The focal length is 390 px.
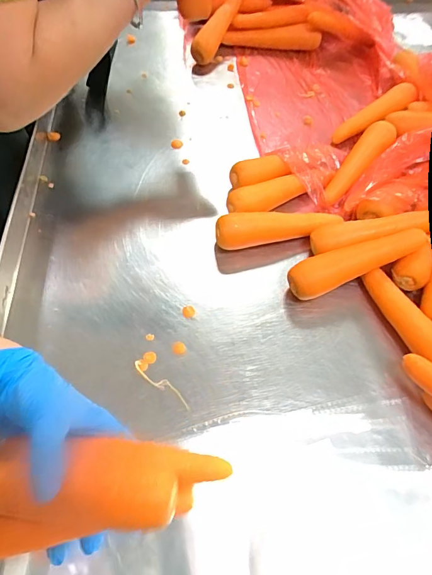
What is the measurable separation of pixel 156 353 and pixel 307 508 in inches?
7.93

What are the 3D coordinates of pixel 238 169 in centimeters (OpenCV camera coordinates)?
(3.0, -15.6, 51.5)

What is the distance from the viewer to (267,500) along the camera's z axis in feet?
1.127

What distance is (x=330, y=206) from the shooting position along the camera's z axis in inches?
20.84

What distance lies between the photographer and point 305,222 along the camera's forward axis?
47.8 cm

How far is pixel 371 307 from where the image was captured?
45.2cm

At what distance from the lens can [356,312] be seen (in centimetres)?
45.0

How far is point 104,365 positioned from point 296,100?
20.68 inches

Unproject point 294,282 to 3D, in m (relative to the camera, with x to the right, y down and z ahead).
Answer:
(0.088, -0.006, 0.439)

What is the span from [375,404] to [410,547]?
11.5cm

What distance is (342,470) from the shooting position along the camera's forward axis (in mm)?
349

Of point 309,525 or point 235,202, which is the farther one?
point 235,202

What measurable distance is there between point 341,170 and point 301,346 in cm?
26.8

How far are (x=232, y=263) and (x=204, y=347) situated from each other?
0.119 m

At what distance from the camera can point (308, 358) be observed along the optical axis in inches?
16.45

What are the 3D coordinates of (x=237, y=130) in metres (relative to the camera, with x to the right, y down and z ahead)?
(0.035, -0.250, 0.621)

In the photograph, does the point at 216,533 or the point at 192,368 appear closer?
the point at 216,533

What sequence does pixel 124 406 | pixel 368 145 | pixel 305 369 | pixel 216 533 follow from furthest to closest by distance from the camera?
pixel 368 145 > pixel 305 369 > pixel 124 406 > pixel 216 533

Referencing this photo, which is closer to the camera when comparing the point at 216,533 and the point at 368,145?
the point at 216,533

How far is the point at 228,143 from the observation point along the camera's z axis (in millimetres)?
609

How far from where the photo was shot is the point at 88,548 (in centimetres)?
27.9

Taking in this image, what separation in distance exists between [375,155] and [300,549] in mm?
474

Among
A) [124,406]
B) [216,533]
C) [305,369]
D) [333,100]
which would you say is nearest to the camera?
[216,533]
